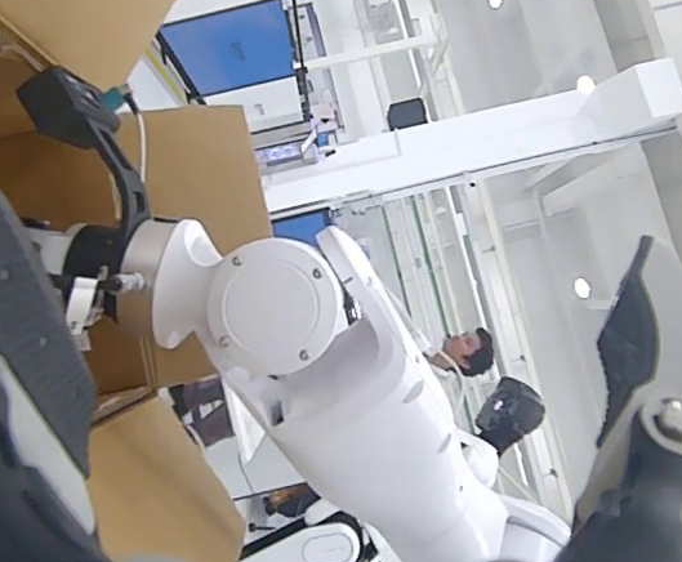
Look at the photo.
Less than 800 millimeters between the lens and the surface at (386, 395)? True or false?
true
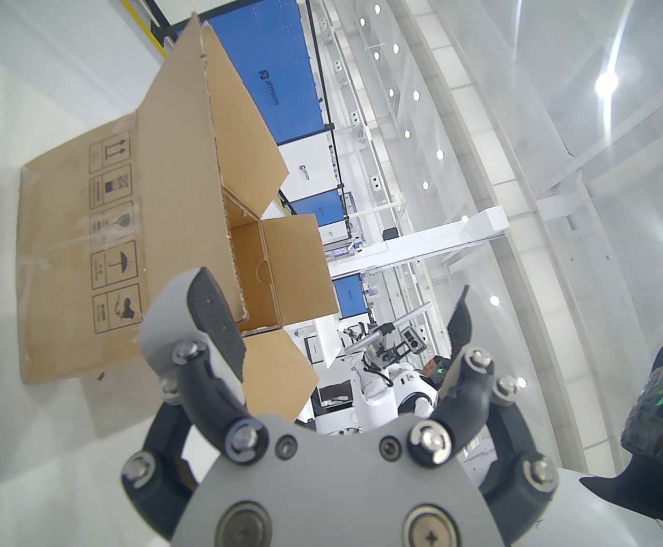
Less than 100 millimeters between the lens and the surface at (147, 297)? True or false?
false
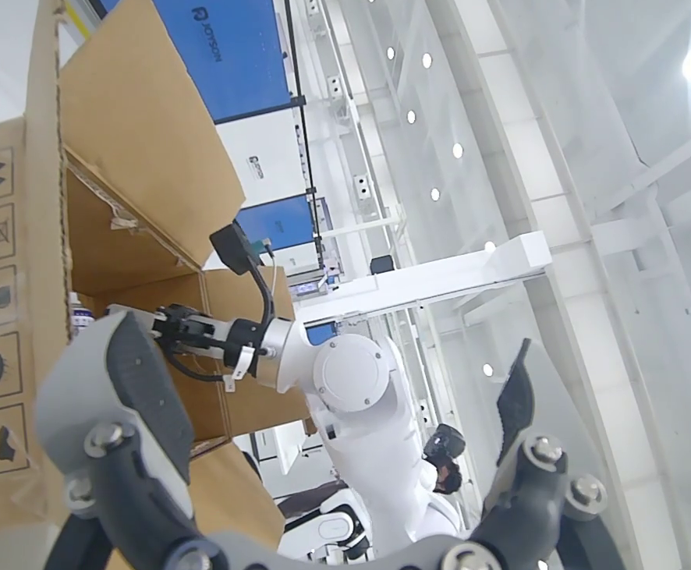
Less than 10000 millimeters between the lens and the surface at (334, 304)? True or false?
true
